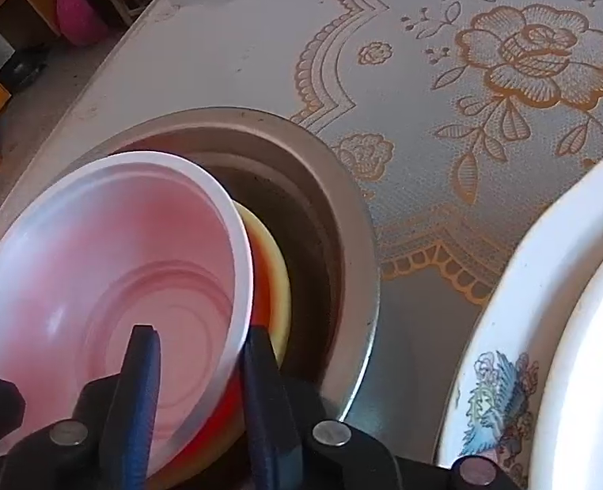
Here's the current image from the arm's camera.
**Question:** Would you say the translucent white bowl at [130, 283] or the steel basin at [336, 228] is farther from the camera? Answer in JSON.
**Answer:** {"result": "translucent white bowl"}

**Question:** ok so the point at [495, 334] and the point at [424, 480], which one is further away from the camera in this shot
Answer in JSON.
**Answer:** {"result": "point at [495, 334]"}

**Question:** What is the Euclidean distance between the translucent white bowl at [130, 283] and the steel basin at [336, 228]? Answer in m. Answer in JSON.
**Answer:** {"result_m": 0.088}

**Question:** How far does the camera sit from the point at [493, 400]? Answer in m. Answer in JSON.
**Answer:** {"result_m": 0.112}

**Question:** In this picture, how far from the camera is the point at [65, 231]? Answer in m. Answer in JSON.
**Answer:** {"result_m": 0.170}

